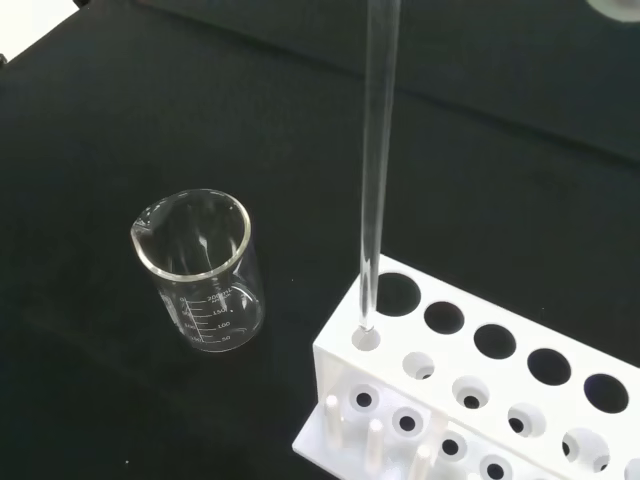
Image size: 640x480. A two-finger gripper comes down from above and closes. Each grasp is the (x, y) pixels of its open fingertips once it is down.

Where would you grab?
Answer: [[131, 283], [269, 237]]

